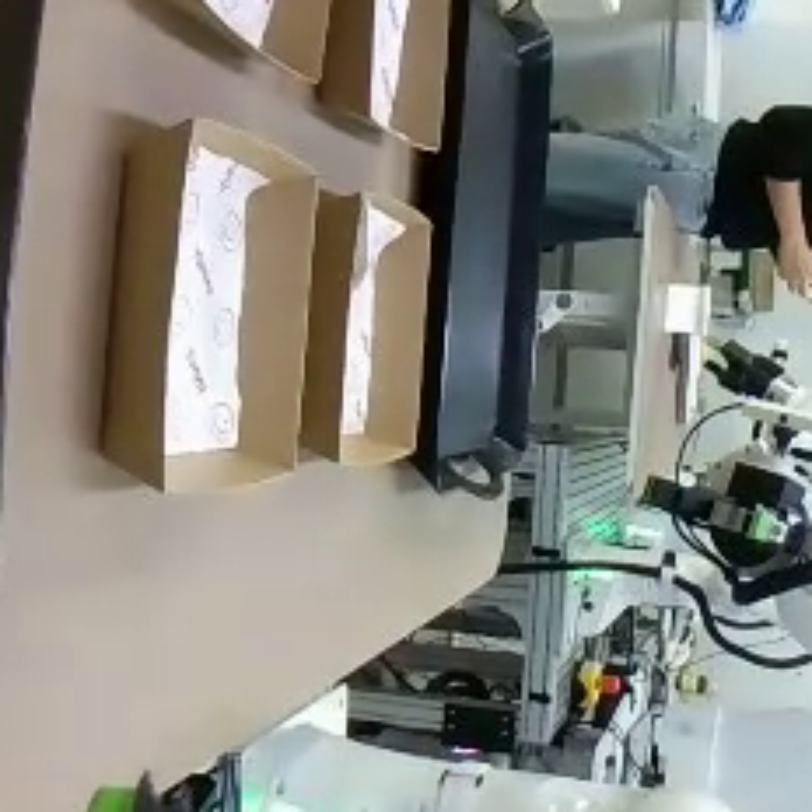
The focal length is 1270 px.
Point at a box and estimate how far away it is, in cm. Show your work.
Position in the image: (285, 208)
Opposite edges: (196, 493), (223, 126)
Size in pixels = √((223 − 196)² + (493 − 126)²) = 368 px
Actual size ≈ 15.7 cm
Depth = focal length × actual size / size in pixels = 1270 × 15.7 / 368 = 54.2 cm
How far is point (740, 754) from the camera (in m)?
2.670
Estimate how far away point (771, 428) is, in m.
1.125
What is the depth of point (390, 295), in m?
0.770
